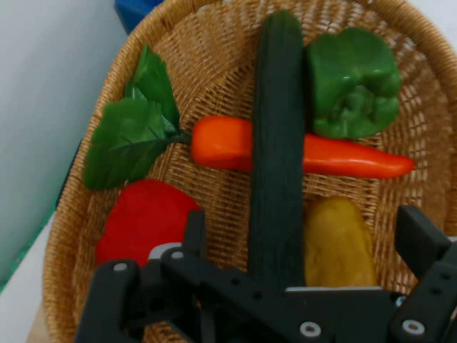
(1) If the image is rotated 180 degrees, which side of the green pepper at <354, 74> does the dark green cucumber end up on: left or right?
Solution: Right
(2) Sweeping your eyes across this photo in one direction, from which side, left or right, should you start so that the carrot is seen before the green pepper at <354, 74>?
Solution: Left
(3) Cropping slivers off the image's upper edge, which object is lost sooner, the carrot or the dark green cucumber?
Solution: The carrot
